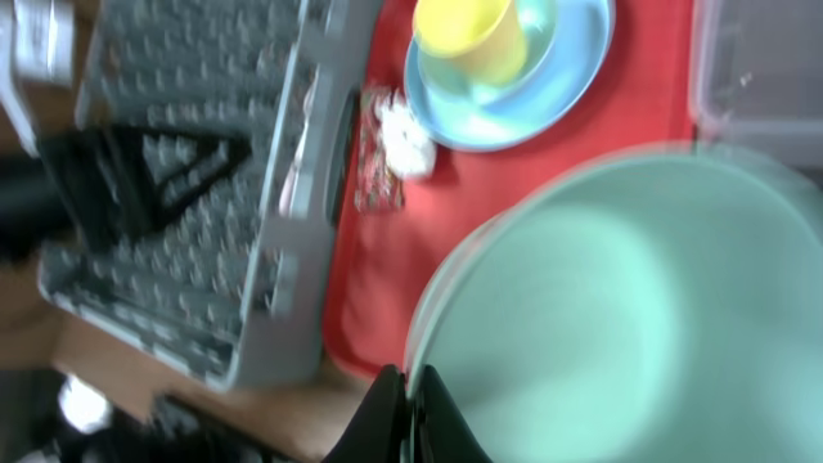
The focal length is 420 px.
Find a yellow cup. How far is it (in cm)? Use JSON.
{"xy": [470, 34], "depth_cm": 30.8}
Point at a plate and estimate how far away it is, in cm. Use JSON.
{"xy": [470, 127], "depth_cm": 37.8}
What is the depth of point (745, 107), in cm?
28.0
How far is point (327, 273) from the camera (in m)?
0.437
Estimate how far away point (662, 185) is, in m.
0.113
